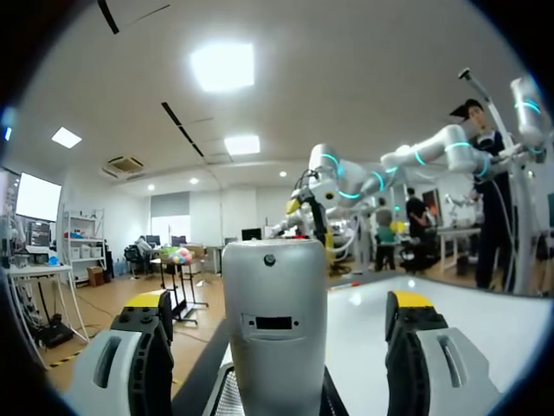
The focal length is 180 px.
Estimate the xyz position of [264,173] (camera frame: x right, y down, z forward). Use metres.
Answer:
(-0.421, -1.016, 4.499)

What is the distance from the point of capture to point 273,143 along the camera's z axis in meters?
3.281

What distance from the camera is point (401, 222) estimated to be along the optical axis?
13.589 feet

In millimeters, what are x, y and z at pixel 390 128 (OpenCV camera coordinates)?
(2024, -1585, 2683)

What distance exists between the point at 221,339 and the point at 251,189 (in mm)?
4841

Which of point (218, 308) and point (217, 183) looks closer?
point (218, 308)

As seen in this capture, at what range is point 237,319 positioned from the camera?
0.064 metres

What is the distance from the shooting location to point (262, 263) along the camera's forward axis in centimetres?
6.5

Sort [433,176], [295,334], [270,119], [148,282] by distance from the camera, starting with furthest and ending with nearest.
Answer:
1. [433,176]
2. [148,282]
3. [270,119]
4. [295,334]

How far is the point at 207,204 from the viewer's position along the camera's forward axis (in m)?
4.765

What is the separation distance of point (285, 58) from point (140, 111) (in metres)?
1.955

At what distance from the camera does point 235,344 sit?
2.53 inches

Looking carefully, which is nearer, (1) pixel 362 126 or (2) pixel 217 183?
(1) pixel 362 126

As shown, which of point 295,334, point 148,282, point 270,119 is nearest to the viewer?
point 295,334

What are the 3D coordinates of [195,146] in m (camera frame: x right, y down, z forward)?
(-1.584, -1.243, 2.953)

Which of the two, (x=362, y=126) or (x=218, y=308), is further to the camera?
(x=362, y=126)

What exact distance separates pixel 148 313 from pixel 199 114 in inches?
107.61

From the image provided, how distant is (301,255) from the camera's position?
2.64 inches

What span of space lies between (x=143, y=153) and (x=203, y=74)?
227.9 cm

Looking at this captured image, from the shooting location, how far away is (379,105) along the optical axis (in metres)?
2.089

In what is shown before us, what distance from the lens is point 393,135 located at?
2.908 meters

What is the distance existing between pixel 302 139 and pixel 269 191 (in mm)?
2144

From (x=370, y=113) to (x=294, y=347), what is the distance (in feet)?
10.234
